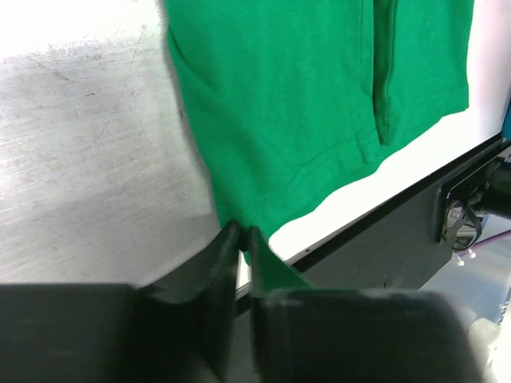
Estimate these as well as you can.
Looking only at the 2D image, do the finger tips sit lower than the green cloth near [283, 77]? yes
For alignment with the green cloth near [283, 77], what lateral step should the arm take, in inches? 0.7 inches to the right
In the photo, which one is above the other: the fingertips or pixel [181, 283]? the fingertips
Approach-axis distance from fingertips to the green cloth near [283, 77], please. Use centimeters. ~5.8 centimeters
